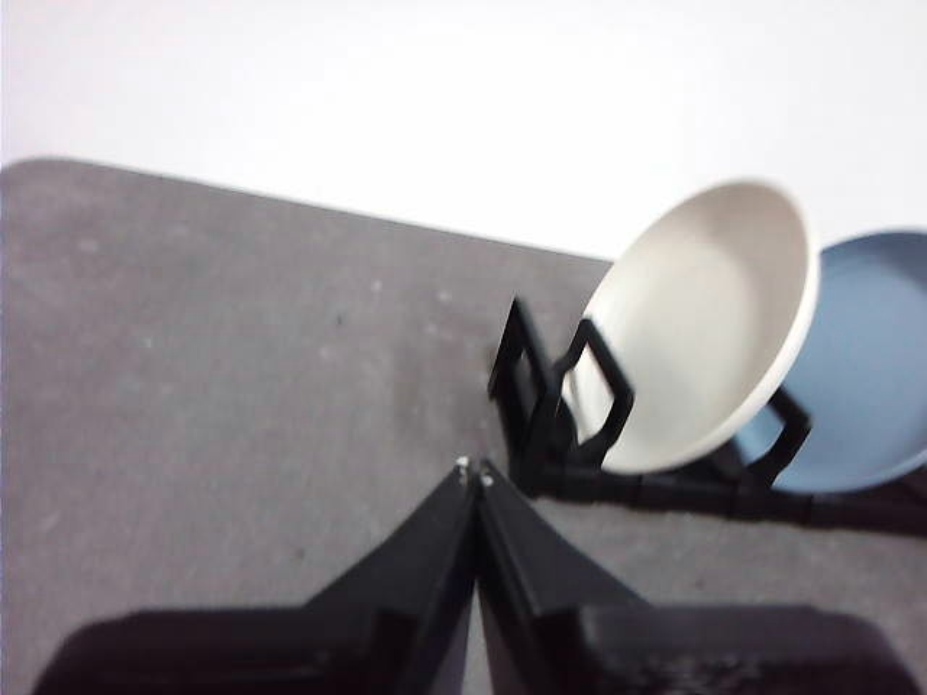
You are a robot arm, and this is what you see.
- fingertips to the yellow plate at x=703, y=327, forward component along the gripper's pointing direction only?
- 0.289 meters
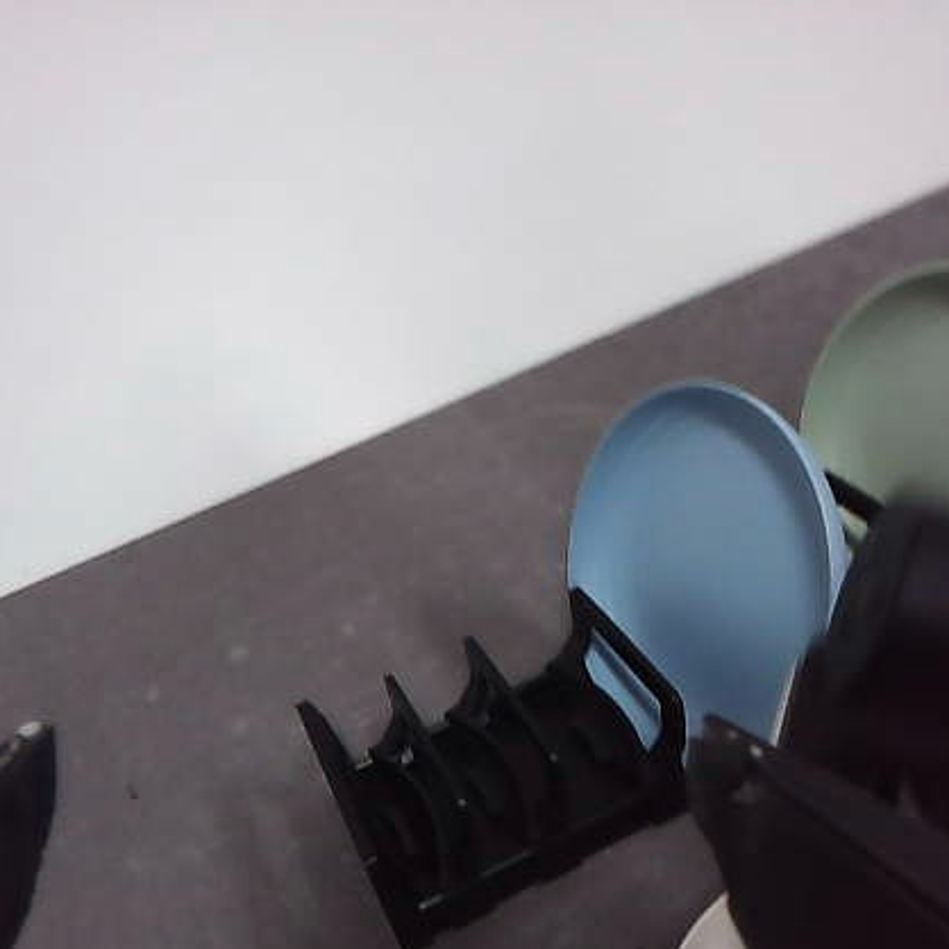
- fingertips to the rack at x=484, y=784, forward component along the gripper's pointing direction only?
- 0.369 meters
